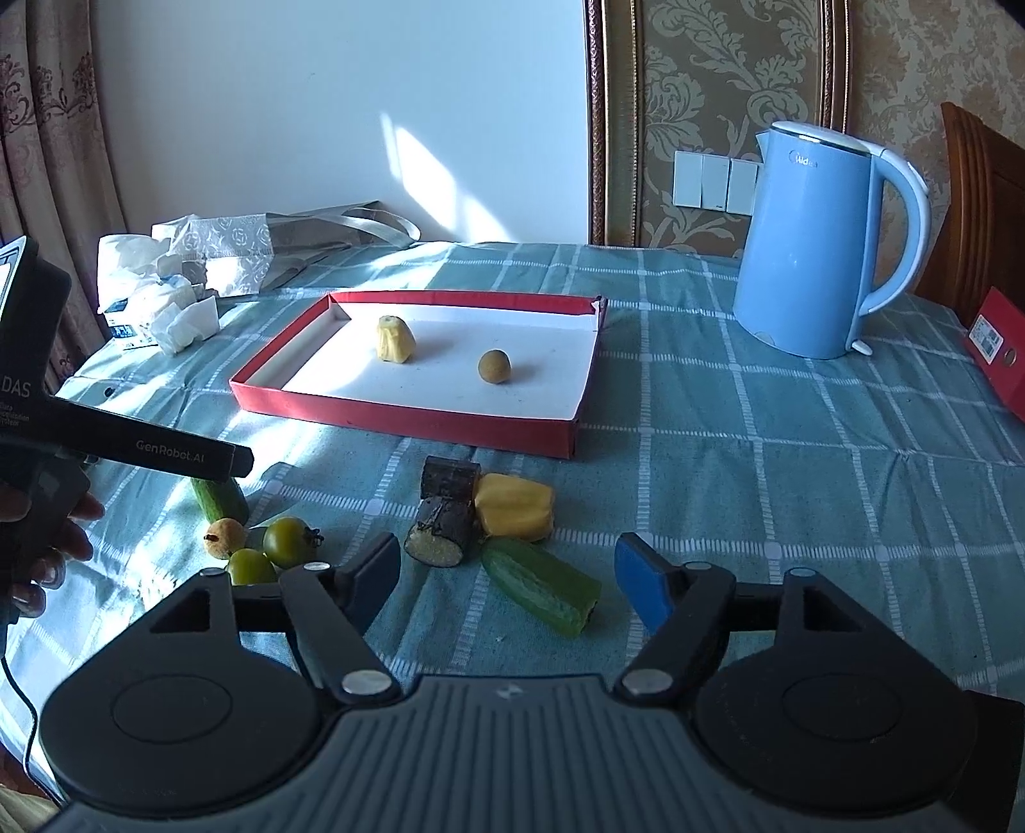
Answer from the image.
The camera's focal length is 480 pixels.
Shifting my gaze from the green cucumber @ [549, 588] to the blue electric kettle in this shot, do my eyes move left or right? Right.
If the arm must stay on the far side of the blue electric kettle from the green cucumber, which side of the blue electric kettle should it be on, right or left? Right.
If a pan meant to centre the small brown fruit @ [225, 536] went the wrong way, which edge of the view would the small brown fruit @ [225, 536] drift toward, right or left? Left.
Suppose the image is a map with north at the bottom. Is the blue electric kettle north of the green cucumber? No.
